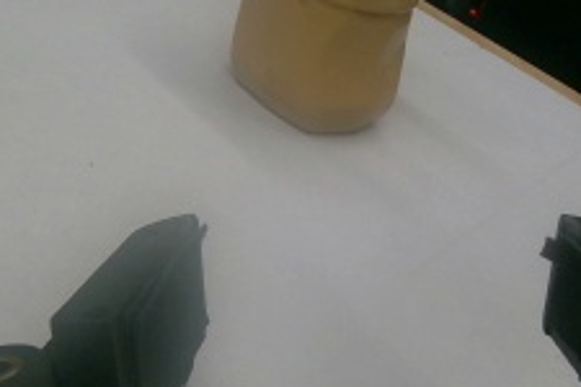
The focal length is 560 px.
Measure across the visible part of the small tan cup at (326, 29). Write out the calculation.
Real span ≈ 7.5 cm
Edges: (241, 10), (405, 47)
Span in pixels = sqrt((405 - 241)^2 + (47 - 10)^2) = 168 px
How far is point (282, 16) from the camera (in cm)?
23.6
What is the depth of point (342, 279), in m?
0.194
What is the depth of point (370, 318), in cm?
18.5
